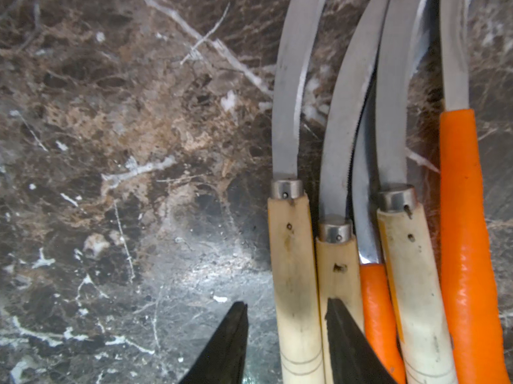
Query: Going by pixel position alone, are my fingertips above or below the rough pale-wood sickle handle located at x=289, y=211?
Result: below
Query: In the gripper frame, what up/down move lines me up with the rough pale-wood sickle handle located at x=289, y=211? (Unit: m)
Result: 0.034 metres up
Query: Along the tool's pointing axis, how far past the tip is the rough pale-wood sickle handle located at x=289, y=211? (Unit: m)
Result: ~0.022 metres
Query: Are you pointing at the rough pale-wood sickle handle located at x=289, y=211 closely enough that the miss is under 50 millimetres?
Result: yes
